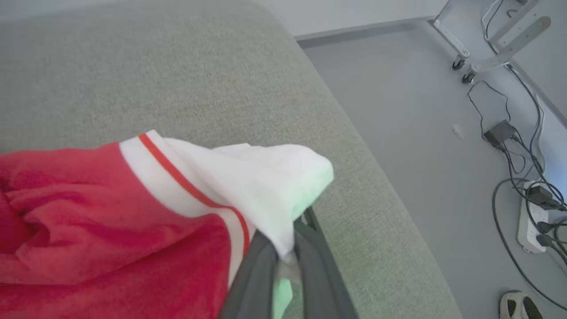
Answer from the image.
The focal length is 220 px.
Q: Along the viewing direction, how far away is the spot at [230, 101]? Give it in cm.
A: 20.8cm
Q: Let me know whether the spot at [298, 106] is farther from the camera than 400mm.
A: no
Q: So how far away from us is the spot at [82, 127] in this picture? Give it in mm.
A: 170mm
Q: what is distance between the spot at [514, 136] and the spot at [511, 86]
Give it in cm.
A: 24.7cm
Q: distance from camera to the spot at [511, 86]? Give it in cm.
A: 78.7cm
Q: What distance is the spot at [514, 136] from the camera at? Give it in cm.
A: 68.8cm
